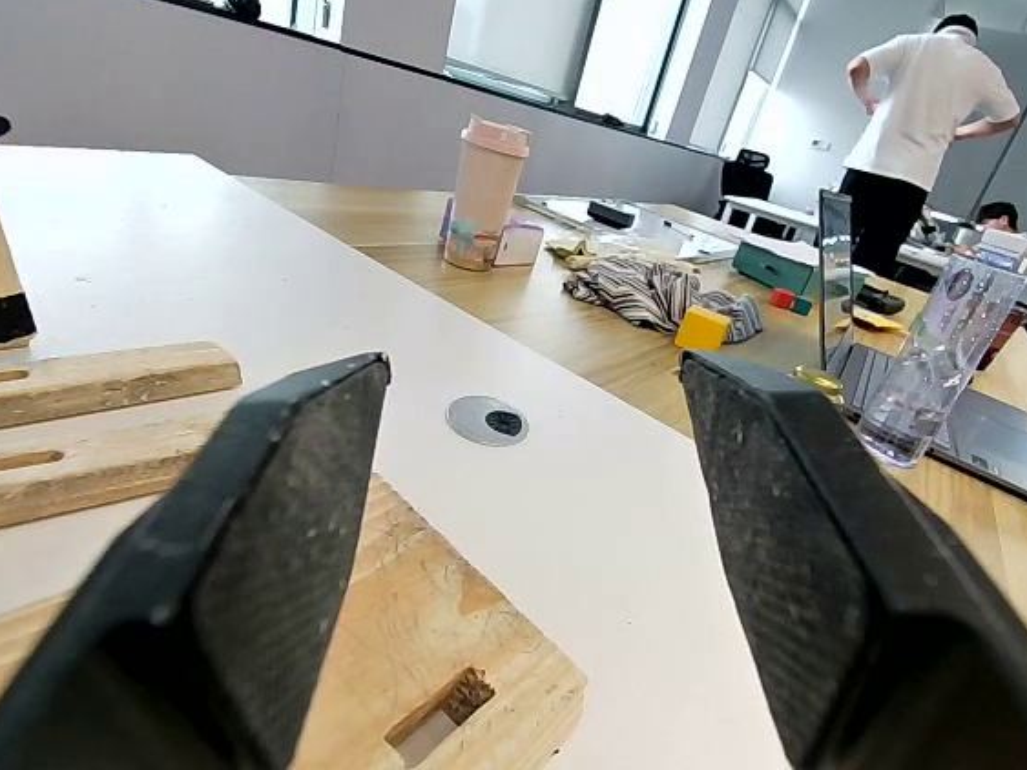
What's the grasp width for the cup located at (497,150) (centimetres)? Something like 7.0 cm.
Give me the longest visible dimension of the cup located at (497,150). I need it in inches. It comes to about 7.2 in.
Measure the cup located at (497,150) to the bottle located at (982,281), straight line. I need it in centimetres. About 50.9 cm, straight-line.
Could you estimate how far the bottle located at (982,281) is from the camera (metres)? Roughly 0.482 m.
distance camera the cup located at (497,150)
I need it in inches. Approximately 26.7 in.
